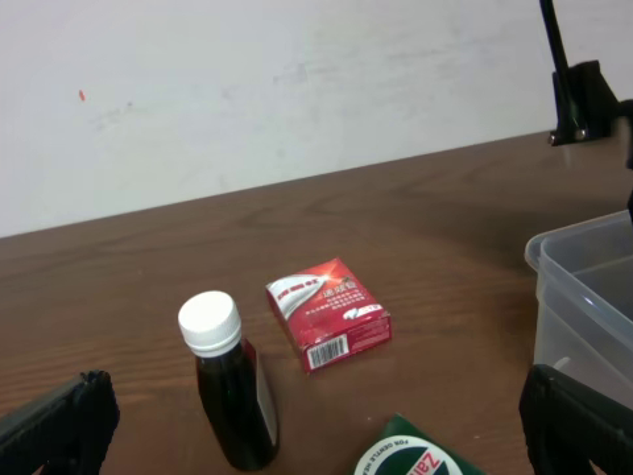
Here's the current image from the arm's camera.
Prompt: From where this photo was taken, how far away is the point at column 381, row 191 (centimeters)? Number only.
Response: 54.9

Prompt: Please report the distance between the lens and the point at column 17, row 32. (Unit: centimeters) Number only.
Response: 48.2

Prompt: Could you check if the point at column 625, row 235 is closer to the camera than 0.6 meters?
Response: Yep.

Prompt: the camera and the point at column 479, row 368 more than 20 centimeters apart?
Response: Yep.

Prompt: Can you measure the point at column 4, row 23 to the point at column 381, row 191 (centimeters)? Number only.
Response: 48.2

